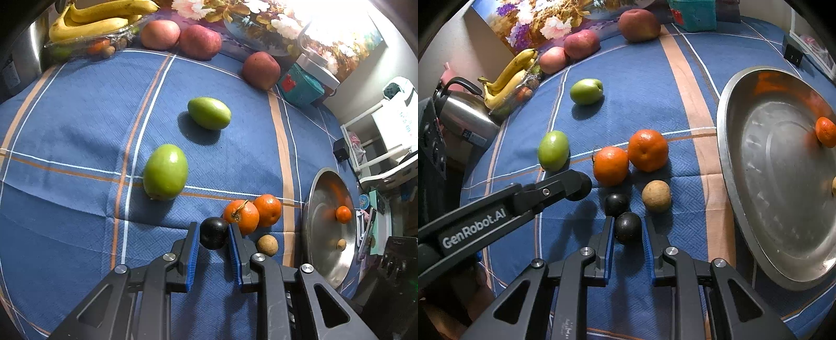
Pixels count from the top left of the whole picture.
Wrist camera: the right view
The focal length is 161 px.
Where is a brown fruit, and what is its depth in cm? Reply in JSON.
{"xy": [656, 196], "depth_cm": 11.8}
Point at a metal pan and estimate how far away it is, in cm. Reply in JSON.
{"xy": [726, 157], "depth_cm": 9.6}
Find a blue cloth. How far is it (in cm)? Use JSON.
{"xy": [653, 78], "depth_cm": 17.3}
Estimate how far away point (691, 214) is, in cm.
12.4
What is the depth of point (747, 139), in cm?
11.9
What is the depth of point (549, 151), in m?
0.161
